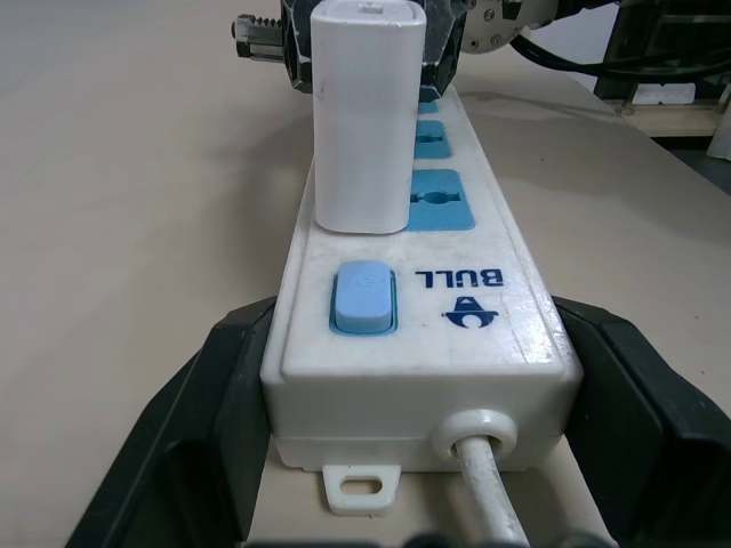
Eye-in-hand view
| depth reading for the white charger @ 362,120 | 9.0 centimeters. |
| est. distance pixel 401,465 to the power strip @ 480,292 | 4.0 centimeters. |
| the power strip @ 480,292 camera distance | 9.2 centimeters. |
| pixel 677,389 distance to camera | 6.4 centimeters. |
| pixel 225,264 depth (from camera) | 15.9 centimeters. |
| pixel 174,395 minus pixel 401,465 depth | -2.9 centimeters. |
